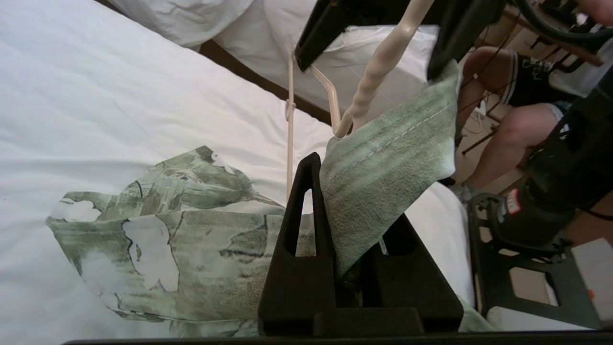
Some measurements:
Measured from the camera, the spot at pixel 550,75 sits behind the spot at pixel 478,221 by 79.1 centimetres.
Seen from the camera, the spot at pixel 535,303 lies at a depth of 42.4 centimetres.
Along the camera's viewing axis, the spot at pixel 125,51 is 49.1 centimetres out.
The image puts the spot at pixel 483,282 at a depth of 44.6 centimetres.
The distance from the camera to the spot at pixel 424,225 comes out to 48.3 centimetres.
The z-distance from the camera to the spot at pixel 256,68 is 108.4 centimetres.
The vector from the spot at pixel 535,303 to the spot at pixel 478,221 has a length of 14.4 centimetres.
